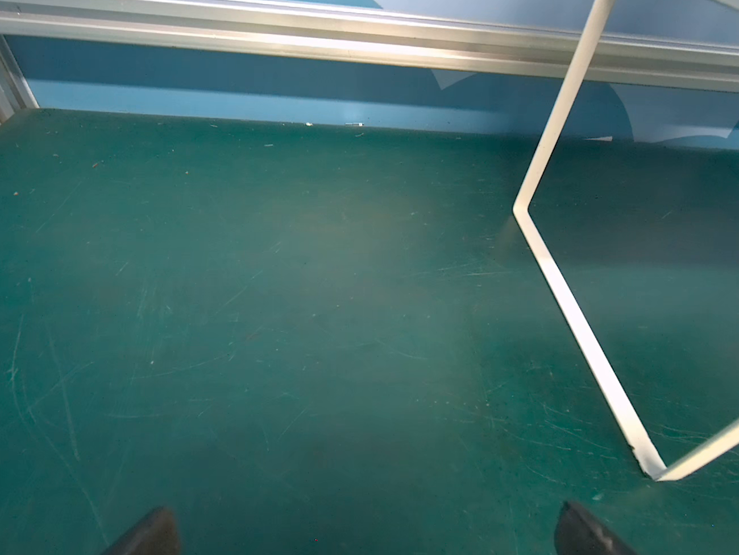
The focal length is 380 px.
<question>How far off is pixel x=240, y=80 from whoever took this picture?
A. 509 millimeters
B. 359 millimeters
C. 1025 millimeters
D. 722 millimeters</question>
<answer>B</answer>
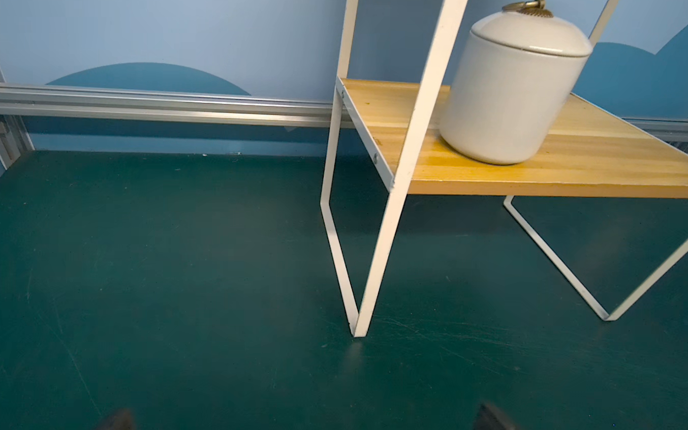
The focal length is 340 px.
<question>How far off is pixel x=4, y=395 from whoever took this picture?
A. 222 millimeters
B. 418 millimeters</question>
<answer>A</answer>
